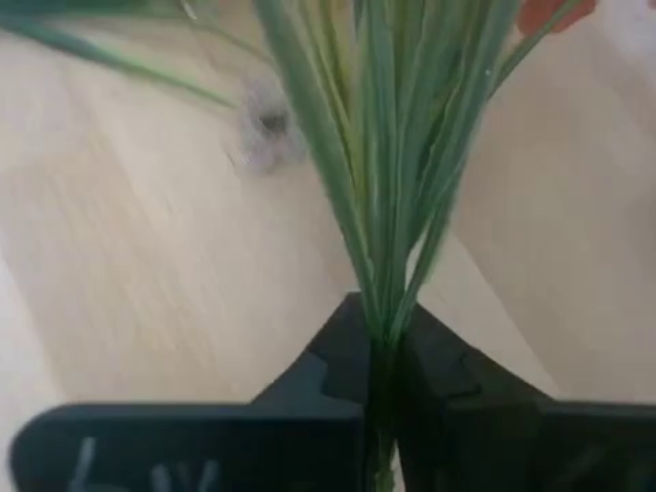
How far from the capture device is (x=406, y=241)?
89 mm

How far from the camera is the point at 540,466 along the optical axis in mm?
38

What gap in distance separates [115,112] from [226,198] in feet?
0.181

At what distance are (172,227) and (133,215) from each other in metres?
0.015

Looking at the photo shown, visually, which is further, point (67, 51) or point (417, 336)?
point (67, 51)

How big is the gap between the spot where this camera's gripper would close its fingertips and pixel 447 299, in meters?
0.054

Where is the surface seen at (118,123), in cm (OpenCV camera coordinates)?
(-7.9, -4.6, 16.4)

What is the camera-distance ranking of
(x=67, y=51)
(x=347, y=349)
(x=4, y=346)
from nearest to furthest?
1. (x=347, y=349)
2. (x=4, y=346)
3. (x=67, y=51)

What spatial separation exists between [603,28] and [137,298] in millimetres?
218

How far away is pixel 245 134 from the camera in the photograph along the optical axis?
0.542ft

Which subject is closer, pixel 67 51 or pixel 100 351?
pixel 100 351

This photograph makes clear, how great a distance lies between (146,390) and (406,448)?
0.096m

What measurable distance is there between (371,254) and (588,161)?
0.128 metres

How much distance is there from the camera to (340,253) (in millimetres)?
156

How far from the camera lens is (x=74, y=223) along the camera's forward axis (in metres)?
0.153

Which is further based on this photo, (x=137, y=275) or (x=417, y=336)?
(x=137, y=275)

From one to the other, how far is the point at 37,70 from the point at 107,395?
12.6cm

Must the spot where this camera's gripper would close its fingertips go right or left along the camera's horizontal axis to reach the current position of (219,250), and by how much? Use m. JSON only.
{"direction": "left", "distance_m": 0.048}

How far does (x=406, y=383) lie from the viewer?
0.076 meters

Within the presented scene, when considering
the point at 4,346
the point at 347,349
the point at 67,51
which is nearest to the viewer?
the point at 347,349

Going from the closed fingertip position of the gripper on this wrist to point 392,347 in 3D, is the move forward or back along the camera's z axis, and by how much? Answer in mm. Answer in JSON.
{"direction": "back", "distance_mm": 26}

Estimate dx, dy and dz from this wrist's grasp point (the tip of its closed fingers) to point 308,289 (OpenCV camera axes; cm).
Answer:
(-1.7, -0.3, 4.3)

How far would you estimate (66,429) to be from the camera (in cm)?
3.3

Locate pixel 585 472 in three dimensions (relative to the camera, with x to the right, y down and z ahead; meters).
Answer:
(0.020, 0.018, 0.035)

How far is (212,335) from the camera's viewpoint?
146 mm

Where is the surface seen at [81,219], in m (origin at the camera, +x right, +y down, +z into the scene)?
(-0.087, -0.009, 0.154)

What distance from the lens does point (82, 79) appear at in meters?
0.168
